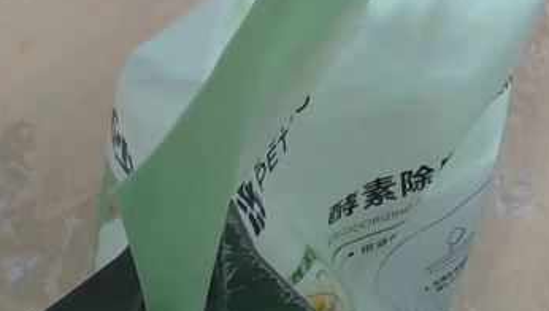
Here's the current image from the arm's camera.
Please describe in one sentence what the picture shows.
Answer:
The picture shows a pale green and white bag printed with dark Chinese and English text, resting on a brownish surface, with dark gripper jaws at the bottom edge.
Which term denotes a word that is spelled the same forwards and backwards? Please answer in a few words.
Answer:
A palindrome
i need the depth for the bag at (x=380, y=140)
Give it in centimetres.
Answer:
20.7
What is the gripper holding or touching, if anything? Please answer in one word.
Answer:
Bag
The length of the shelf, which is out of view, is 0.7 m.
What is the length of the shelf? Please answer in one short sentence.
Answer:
The shelf is 0.7 m long.
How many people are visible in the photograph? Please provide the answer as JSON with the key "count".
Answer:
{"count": 0}
